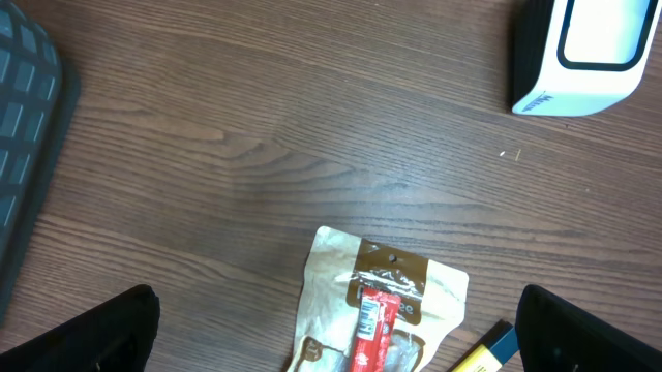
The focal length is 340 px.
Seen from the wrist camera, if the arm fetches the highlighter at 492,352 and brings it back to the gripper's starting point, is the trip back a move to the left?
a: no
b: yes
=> b
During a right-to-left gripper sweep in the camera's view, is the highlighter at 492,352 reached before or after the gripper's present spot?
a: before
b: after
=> a
